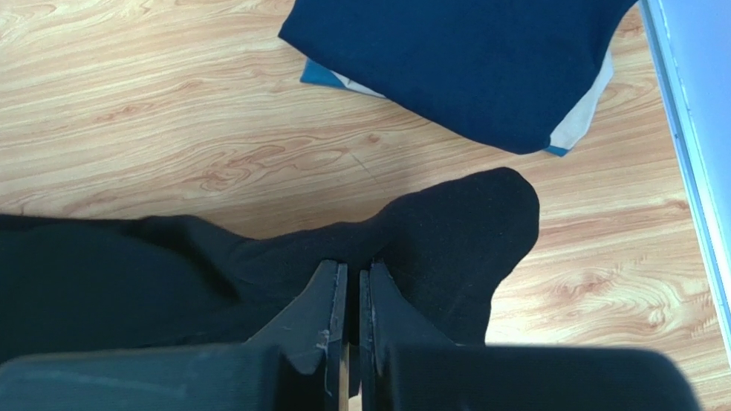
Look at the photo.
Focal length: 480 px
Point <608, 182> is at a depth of 16.8 in.
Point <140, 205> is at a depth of 16.9 in.
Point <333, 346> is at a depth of 3.1 in.
